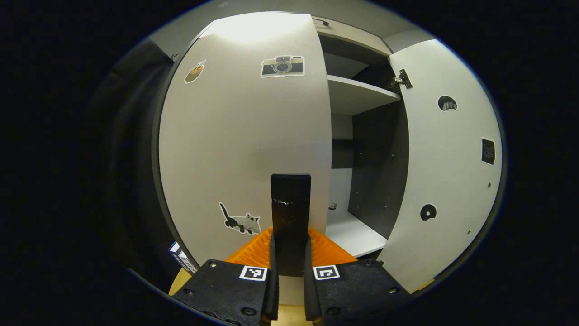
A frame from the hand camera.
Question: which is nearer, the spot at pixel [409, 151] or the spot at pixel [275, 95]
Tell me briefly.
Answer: The spot at pixel [275, 95], it seems.

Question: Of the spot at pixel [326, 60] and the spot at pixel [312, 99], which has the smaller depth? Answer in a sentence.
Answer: The nearer one is the spot at pixel [312, 99].

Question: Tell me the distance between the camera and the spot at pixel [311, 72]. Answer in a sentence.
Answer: The spot at pixel [311, 72] sits about 0.164 meters away.

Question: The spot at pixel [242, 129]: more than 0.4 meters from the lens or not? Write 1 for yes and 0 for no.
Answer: 0

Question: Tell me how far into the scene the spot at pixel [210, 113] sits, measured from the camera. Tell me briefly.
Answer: 0.166 meters.

